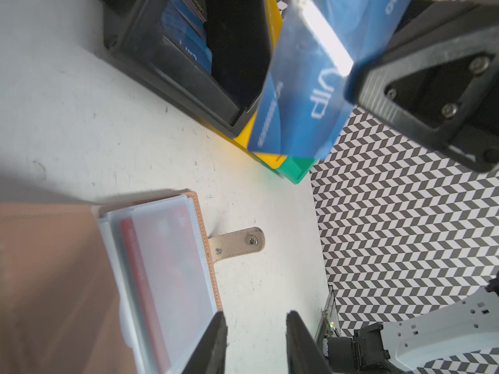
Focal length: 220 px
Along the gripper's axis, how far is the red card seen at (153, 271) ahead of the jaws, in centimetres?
about 4.0 centimetres
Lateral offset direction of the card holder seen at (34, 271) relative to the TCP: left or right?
left
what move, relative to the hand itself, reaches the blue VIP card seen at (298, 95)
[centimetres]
right 2.5 centimetres, then up 8.0 centimetres, then forward 4.6 centimetres
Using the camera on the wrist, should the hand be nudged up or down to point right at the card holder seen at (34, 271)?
up
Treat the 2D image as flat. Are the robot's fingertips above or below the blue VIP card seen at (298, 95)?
below
